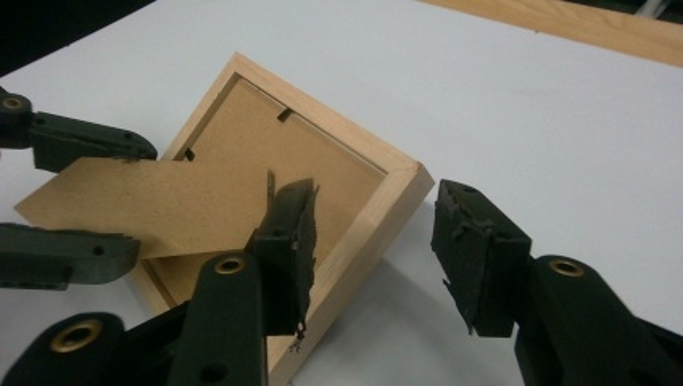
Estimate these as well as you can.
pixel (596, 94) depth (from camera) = 235 mm
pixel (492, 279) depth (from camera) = 71 mm
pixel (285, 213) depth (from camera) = 79 mm
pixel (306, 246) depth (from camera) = 82 mm
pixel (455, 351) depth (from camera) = 154 mm
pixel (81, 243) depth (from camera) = 108 mm
